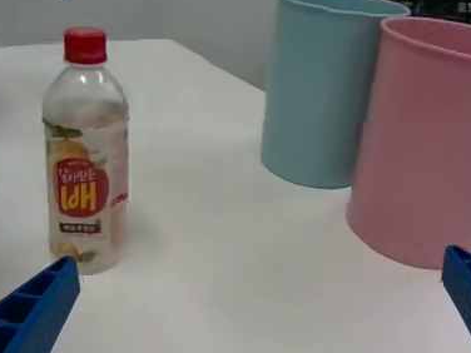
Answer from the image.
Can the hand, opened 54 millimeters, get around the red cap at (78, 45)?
Yes.
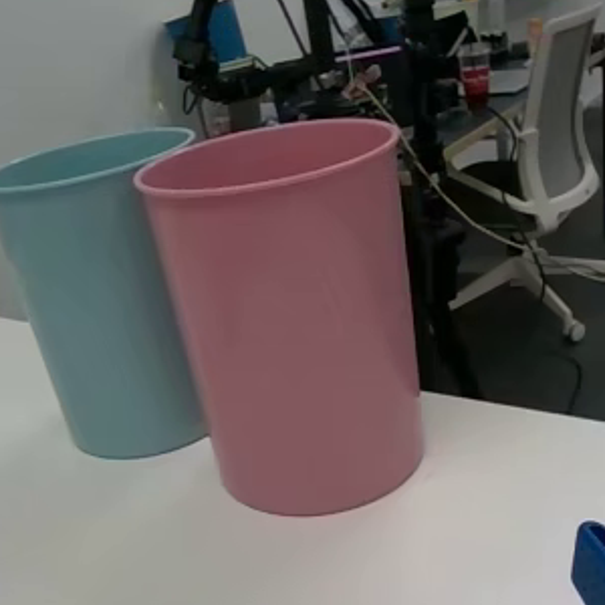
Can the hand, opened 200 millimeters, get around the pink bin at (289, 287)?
Yes.
